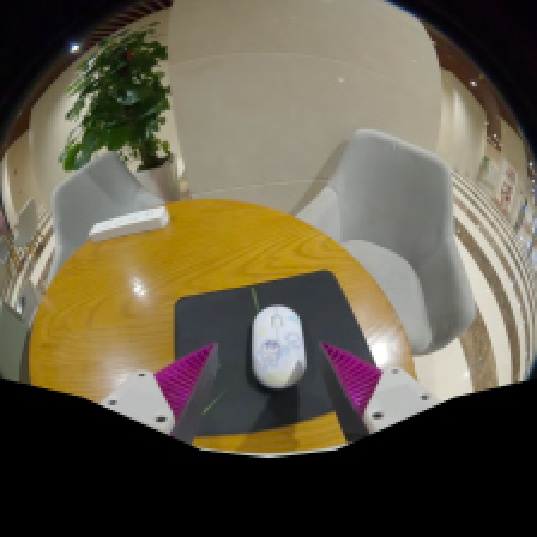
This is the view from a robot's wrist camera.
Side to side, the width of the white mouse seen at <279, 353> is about 5.5 cm.
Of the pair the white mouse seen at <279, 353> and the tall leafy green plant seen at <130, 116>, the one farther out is the tall leafy green plant.
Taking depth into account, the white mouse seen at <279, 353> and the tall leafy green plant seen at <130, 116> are 157.2 cm apart.
